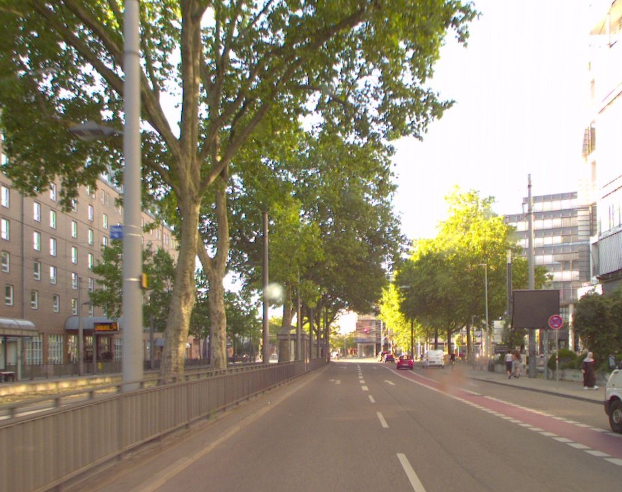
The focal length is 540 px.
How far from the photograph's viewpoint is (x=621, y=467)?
701 centimetres

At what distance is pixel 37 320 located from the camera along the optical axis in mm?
50598

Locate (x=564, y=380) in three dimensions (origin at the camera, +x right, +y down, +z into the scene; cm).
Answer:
(1310, 682, 2660)

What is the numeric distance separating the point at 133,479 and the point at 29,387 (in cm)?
2013

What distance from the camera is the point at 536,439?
31.1 feet

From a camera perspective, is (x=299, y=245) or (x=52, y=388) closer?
(x=52, y=388)

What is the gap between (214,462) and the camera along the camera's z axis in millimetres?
7509

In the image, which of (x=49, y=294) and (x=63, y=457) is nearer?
(x=63, y=457)

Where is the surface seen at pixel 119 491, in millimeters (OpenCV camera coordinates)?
(-2132, 2672, 5593)

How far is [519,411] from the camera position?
14.6 meters

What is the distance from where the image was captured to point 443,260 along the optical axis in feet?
202

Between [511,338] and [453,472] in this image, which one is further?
[511,338]

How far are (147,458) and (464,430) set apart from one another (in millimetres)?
6673

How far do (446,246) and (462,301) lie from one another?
6276 mm

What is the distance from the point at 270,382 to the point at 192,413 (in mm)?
9696

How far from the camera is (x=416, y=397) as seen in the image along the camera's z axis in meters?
19.0

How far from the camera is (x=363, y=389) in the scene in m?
23.3

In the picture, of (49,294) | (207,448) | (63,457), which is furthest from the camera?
(49,294)

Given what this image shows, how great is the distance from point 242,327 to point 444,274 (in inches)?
1147

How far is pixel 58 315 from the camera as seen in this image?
54621 mm

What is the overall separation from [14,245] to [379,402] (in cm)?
4245

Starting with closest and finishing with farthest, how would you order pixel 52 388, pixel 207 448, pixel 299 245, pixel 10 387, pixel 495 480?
pixel 495 480, pixel 207 448, pixel 10 387, pixel 52 388, pixel 299 245

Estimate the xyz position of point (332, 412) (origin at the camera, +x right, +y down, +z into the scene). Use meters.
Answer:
(0.58, 4.49, 14.11)
